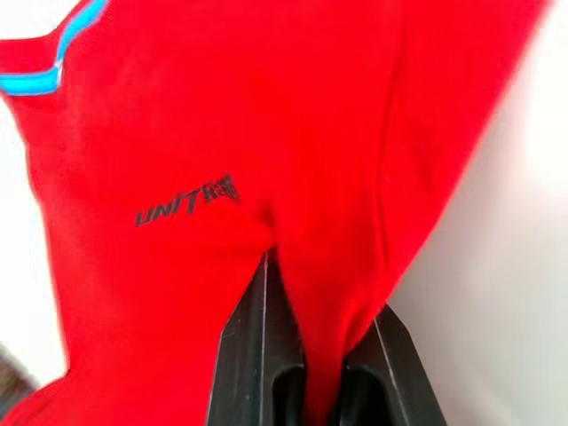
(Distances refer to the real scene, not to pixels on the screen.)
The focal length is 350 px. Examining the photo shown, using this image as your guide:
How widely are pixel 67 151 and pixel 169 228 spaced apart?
9.3 centimetres

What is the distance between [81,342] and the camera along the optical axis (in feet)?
0.515

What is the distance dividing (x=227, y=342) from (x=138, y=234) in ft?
0.289

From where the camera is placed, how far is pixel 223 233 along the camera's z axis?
108mm

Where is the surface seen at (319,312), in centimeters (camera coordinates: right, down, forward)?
(0.7, 1.9, 6.5)

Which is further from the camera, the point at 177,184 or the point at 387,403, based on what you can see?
the point at 177,184

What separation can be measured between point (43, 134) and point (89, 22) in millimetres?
64

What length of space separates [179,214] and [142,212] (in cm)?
2.4

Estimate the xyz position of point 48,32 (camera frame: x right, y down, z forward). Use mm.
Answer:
(-129, -97, 189)

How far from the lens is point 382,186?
0.068m

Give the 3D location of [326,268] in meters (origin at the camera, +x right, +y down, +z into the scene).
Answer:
(0.008, 0.011, 0.070)

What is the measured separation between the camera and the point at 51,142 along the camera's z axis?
18.2 centimetres

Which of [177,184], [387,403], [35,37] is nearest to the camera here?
[387,403]

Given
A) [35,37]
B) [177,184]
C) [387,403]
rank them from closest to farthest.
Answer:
[387,403], [177,184], [35,37]

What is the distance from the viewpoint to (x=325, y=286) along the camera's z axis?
68 millimetres

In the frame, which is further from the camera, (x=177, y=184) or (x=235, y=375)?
(x=177, y=184)

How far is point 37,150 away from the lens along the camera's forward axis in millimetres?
185

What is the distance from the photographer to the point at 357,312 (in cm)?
6.5

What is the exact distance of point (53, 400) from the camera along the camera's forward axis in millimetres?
168

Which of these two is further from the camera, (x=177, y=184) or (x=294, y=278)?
(x=177, y=184)

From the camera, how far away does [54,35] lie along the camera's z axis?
18.4 centimetres

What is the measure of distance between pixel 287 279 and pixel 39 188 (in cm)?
16.9
